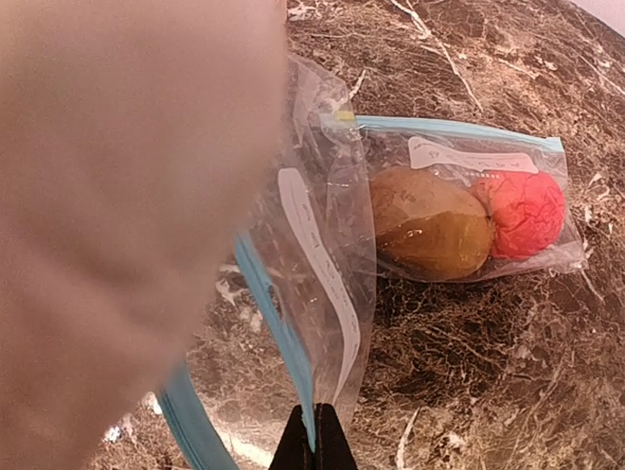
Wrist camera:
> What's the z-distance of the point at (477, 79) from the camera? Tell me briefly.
Approximately 286 mm.
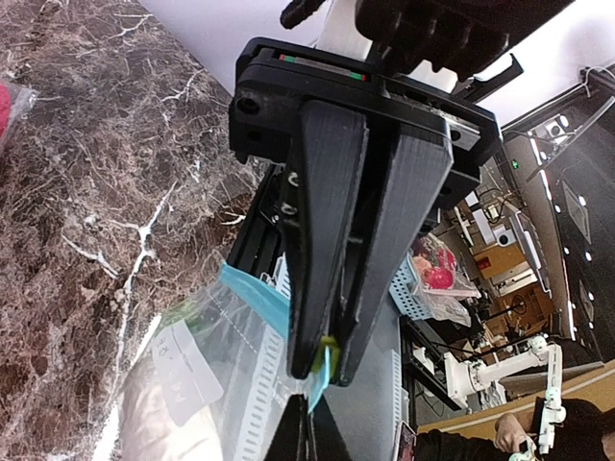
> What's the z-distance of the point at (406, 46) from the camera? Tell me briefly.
Approximately 70 mm.
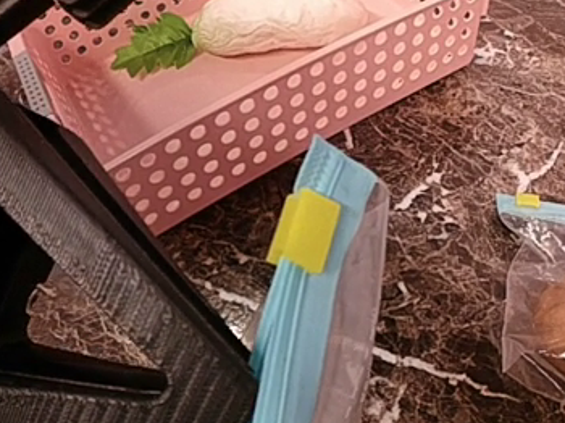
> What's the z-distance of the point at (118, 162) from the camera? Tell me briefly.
Approximately 266 mm.
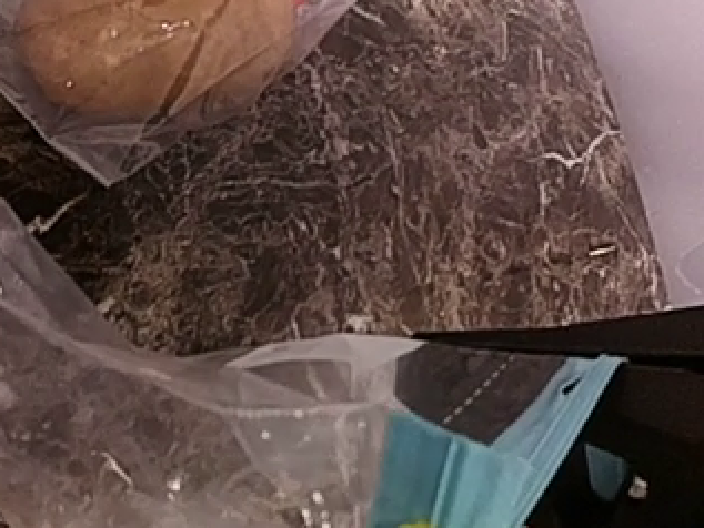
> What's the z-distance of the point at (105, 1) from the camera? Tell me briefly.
Approximately 201 mm.
